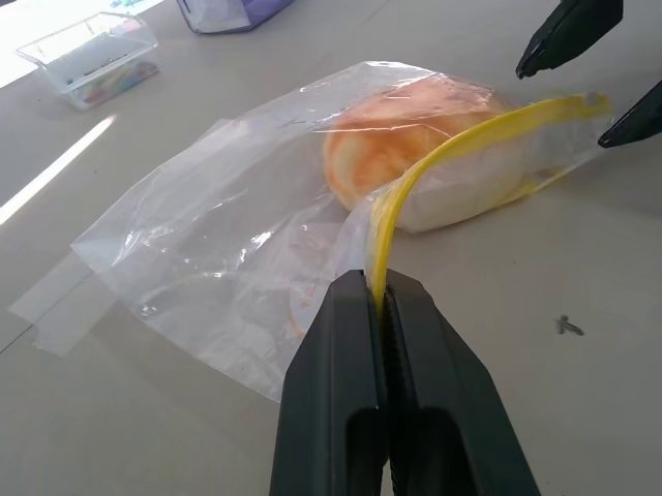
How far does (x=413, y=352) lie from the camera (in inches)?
2.56

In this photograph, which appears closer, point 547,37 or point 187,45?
point 547,37

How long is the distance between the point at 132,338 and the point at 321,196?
0.100 m

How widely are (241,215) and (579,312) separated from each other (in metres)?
0.145

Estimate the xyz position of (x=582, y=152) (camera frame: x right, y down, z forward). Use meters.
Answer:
(0.108, -0.043, 0.169)

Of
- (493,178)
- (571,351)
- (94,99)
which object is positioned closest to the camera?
(571,351)

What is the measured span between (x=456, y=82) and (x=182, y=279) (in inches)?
6.40

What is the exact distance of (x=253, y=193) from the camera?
0.671ft

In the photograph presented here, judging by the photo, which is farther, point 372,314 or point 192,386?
point 192,386

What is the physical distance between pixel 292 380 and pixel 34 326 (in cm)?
16.6

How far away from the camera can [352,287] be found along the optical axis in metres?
0.080

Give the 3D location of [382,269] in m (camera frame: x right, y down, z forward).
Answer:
(0.011, 0.003, 0.082)

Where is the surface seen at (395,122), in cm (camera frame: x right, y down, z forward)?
(3.0, -5.7, 17.6)

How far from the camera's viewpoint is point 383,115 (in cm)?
18.3

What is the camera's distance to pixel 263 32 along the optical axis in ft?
1.323

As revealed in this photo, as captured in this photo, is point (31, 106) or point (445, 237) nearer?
point (445, 237)

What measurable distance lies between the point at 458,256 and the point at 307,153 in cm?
9.7

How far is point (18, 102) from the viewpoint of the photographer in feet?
1.415

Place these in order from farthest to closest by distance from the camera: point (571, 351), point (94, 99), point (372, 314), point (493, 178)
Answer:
point (94, 99), point (493, 178), point (571, 351), point (372, 314)

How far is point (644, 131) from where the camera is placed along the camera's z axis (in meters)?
0.154

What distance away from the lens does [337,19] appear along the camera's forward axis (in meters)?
0.375

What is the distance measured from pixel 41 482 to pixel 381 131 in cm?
17.5

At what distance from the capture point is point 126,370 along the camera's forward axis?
0.486 ft
